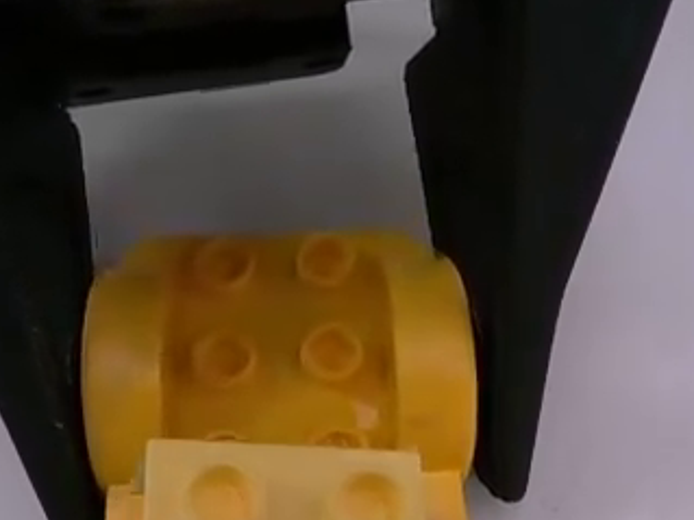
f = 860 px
Tell me the distance between the surface at (159,460) and the surface at (312,423). [cm]
3.2 cm.
How far back from the lens is the surface at (649,501) in cm?
14.5 cm.
Please tell me whether the surface at (399,53) or the surface at (523,323) is farther from the camera.
The surface at (399,53).
Not the pixel distance, the real one: how far is the surface at (503,329) from the surface at (231,351) in cm?
3.8 cm.
Which one is deeper in the image, the surface at (159,460) or the surface at (312,423)?
The surface at (312,423).
What's the range from the camera to the surface at (231,351) in cm?
12.0 cm.
What depth does the camera see the surface at (503,329) at in cm?
11.8 cm.
